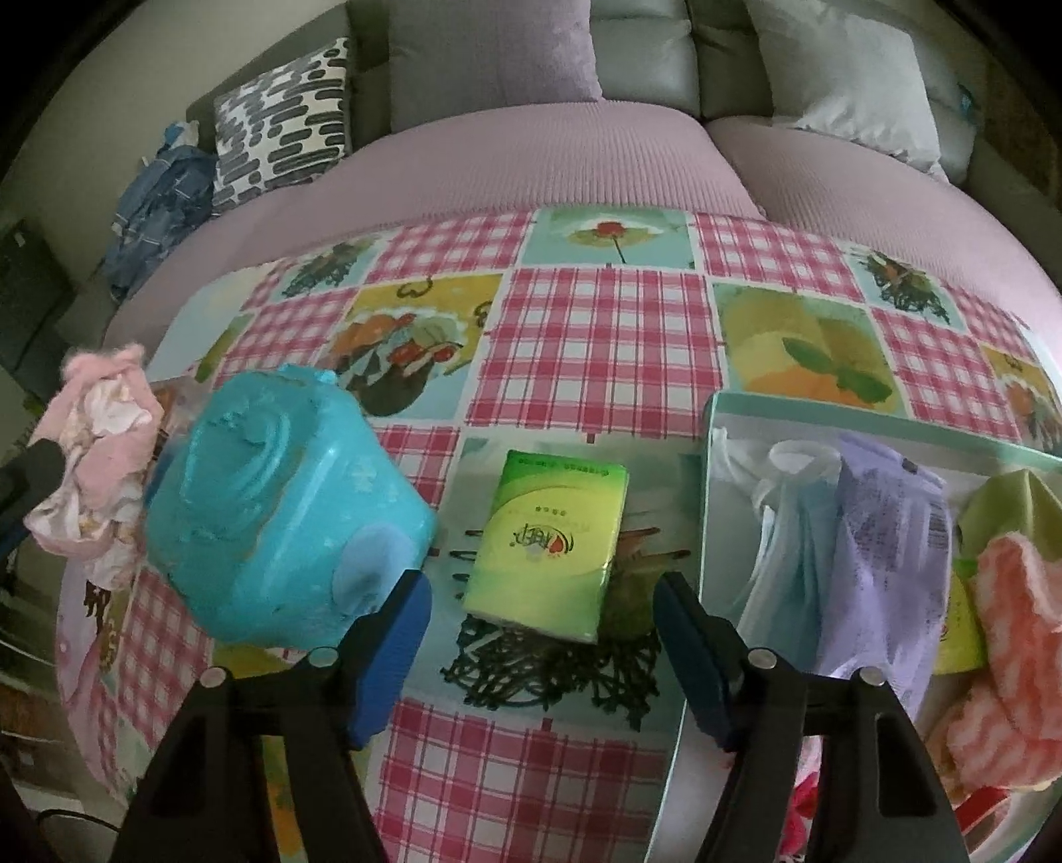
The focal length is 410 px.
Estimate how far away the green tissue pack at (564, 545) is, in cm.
14.3
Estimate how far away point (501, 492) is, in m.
0.149
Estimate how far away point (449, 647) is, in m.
0.145
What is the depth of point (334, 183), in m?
0.475
